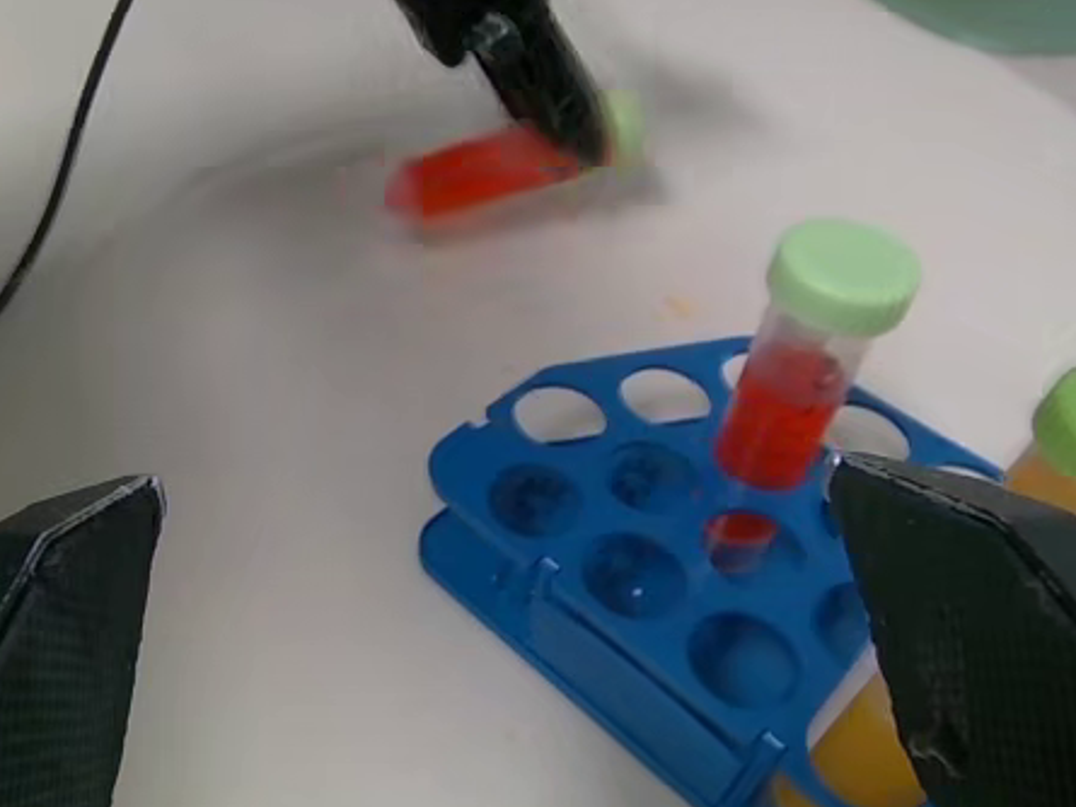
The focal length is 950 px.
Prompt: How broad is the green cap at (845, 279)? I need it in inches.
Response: 1.3

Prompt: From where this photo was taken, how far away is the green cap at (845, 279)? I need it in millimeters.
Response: 223

